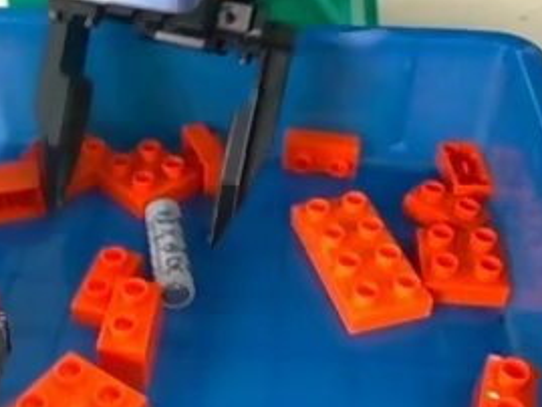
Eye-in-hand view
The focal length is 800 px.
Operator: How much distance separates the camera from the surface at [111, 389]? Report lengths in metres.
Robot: It's about 0.216m away.
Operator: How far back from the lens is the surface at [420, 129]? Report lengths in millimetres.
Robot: About 330mm from the camera.
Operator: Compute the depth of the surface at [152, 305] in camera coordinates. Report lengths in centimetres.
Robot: Looks like 24.4cm.
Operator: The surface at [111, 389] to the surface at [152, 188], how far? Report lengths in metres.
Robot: Approximately 0.101m.
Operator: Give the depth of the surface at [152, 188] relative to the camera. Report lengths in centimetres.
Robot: Looks like 29.9cm.
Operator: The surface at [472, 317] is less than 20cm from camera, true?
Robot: No.
